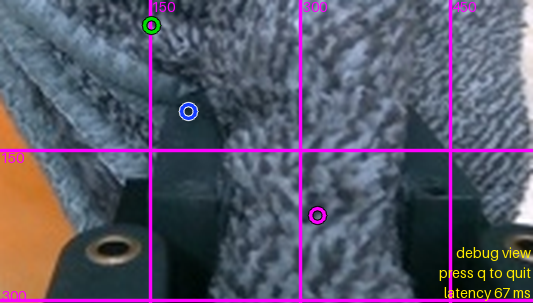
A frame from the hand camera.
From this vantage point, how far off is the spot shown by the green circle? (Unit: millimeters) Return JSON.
{"result_mm": 90}
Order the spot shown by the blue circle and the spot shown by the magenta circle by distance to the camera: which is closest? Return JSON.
{"result": "spot shown by the magenta circle"}
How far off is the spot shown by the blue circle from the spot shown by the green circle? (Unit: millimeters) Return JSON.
{"result_mm": 13}
